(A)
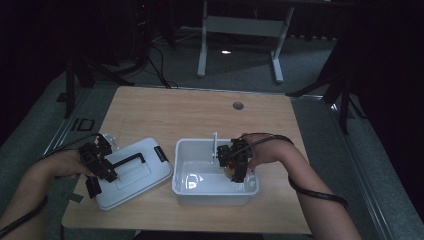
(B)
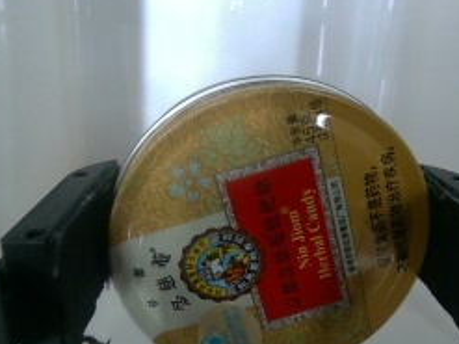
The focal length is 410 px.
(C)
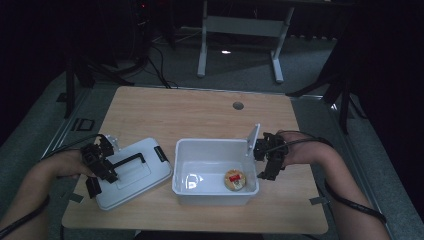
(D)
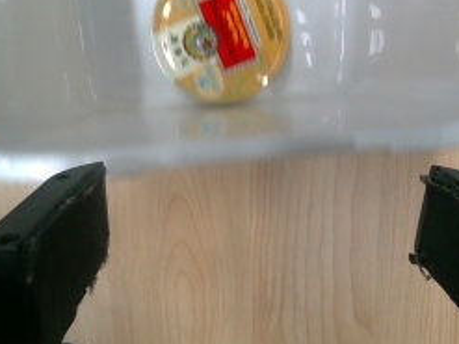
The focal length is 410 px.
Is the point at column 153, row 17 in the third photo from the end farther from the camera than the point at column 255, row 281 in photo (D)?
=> No.
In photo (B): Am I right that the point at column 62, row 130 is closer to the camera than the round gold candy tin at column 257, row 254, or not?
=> No.
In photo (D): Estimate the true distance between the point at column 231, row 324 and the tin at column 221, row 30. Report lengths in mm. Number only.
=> 188
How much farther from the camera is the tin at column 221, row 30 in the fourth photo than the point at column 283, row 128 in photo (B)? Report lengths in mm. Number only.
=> 131
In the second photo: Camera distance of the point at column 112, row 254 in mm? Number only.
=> 85
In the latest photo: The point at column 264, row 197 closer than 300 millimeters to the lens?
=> Yes.
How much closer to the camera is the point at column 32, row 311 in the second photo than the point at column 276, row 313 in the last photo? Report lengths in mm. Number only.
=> 208
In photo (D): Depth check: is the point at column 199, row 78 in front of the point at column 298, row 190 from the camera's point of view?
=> Yes.
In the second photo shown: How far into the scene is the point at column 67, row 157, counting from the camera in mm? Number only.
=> 207
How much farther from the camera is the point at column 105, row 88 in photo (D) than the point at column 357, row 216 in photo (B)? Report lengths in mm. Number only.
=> 144
